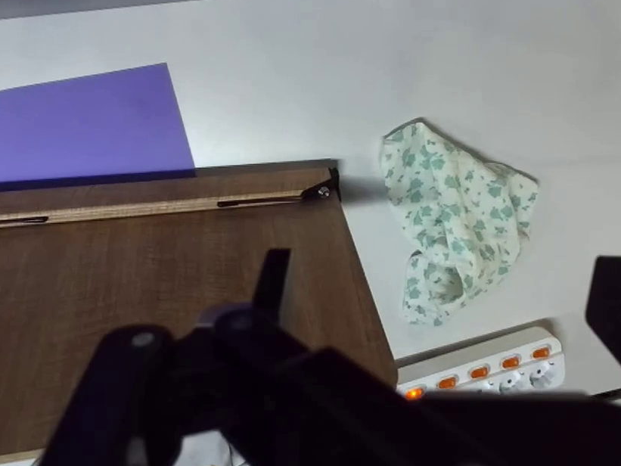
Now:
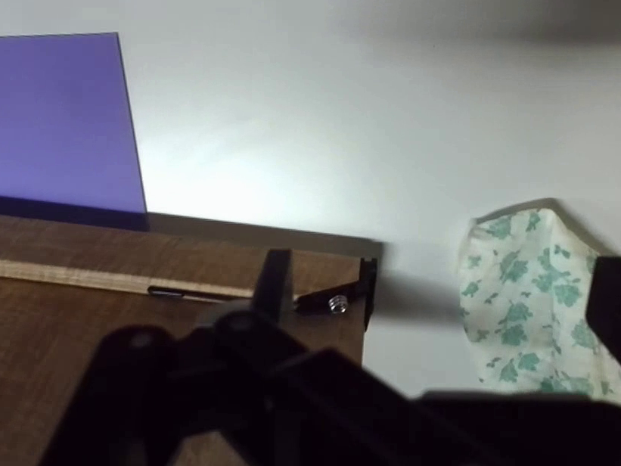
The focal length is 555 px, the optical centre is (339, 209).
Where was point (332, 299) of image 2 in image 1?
[320, 190]
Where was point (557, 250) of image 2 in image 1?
[429, 142]
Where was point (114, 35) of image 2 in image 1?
[164, 64]
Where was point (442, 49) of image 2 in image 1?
[350, 46]
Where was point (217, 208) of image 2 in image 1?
[238, 157]
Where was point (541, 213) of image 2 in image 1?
[416, 125]
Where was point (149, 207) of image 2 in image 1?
[196, 165]
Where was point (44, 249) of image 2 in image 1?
[147, 195]
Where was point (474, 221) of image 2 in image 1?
[383, 137]
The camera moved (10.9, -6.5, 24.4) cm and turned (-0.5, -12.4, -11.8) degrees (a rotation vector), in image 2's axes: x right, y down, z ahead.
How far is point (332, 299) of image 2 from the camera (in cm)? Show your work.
In image 1: (320, 190)
Lens distortion: small
Corrected for the turn = (320, 190) rotated by (0.5, 12.4, 11.8) degrees = (445, 194)
Disparity in x = 445 − 332 = 113 px
Pixels from centre = 445 − 339 = 106 px
Depth = (focal length × move right − pixels from centre × move ahead) ÷ disparity = (555 × 10.9 − 106 × 24.4) ÷ 113 = (6049.5 − 2586.4) ÷ 113 = 3463.1 ÷ 113 = 30.6 cm
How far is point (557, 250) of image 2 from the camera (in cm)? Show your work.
In image 1: (429, 142)
Lens distortion: small
Corrected for the turn = (429, 142) rotated by (0.5, 12.4, 11.8) degrees = (572, 167)
Disparity in y = 167 − 250 = -83 px
Pixels from centre = 167 − 209 = -42 px
Depth = (focal length × move down − pixels from centre × move ahead) ÷ disparity = (555 × (-6.5) − (-42) × 24.4) ÷ (-83) = (-3607.5 − (-1024.8)) ÷ (-83) = -2582.7 ÷ (-83) = 31.1 cm
